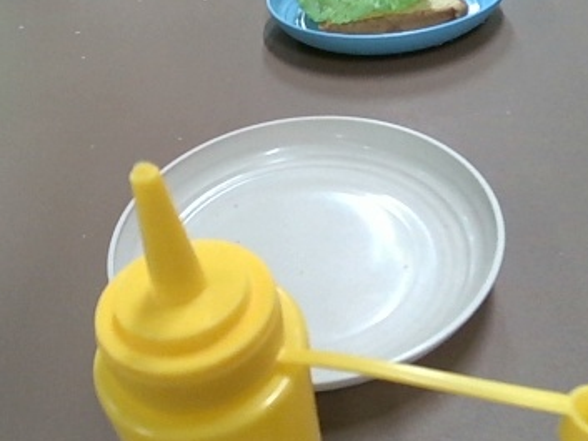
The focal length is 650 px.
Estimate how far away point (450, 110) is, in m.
0.430
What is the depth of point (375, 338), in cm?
29.4
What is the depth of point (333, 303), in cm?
31.5
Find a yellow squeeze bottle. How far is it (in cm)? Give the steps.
Position in the image: (212, 416)
Endpoints: (108, 417), (313, 387)
Size in pixels = sqrt((313 - 108)**2 + (417 - 387)**2) = 207 px
Actual size ~ 4.2 cm
Depth = focal length * actual size / size in pixels = 650 * 4.2 / 207 = 13.2 cm
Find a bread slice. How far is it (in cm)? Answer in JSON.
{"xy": [442, 5], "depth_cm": 49.8}
